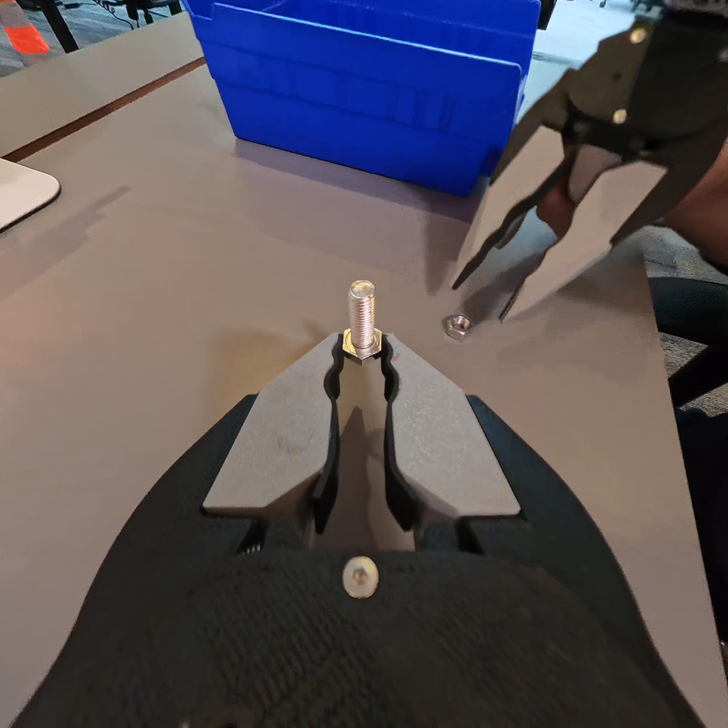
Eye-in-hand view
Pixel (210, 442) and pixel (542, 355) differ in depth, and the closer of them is pixel (210, 442).
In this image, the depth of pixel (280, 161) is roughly thirteen inches.
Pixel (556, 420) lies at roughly seven inches from the camera.
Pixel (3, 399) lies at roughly seven inches from the camera.
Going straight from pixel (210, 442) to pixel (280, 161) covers thirteen inches.
